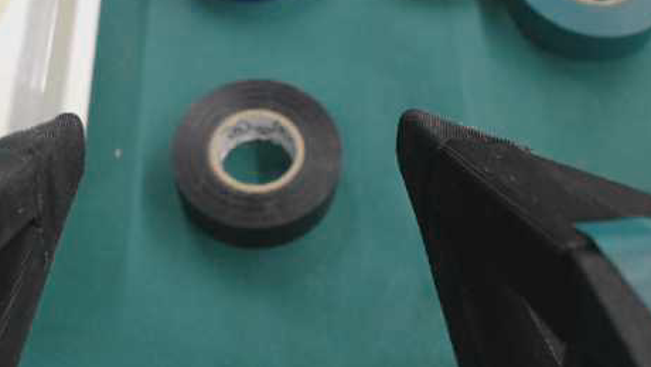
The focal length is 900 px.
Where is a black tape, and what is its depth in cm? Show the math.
Location: (259, 216)
Opposite edges: (173, 163), (340, 163)
Span in pixels = 340 - 173 = 167 px
Actual span ≈ 6.4 cm
Depth = focal length · actual span / span in pixels = 900 · 6.4 / 167 = 34.5 cm
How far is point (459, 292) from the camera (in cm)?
13.5
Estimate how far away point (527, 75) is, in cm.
38.8
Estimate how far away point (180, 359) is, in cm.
32.6
